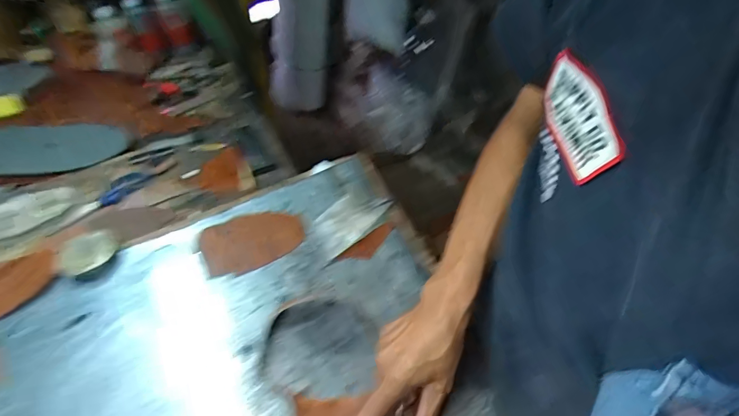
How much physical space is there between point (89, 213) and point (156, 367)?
33.6 centimetres

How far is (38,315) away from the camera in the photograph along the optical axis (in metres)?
0.530

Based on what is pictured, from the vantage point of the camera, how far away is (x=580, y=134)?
24.8 centimetres

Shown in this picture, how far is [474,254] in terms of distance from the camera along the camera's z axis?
1.335ft

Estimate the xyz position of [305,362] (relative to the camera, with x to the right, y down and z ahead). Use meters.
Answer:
(-0.075, 0.182, 0.474)

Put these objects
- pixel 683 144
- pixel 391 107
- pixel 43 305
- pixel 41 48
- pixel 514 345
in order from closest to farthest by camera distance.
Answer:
pixel 683 144
pixel 514 345
pixel 43 305
pixel 41 48
pixel 391 107

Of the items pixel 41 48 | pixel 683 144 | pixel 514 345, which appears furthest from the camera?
pixel 41 48

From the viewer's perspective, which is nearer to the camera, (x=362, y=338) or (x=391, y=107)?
(x=362, y=338)

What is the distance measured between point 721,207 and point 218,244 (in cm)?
56.6

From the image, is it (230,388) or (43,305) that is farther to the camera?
(43,305)

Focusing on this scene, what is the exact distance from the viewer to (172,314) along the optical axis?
1.756 ft

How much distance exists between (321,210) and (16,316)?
1.401ft

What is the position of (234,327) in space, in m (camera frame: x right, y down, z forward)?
(-0.171, 0.152, 0.511)

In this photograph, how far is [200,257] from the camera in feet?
1.917

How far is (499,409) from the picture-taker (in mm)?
426

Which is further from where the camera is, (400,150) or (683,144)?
(400,150)

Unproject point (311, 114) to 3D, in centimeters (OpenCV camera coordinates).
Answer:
(-30.7, -49.5, 213.1)

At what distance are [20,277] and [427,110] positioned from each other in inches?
63.60

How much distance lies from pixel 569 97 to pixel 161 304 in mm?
537

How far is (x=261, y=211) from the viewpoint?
0.619 m

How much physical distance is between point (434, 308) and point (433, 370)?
2.28 inches

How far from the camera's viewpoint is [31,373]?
0.480 metres

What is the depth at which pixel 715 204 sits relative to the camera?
6.70 inches
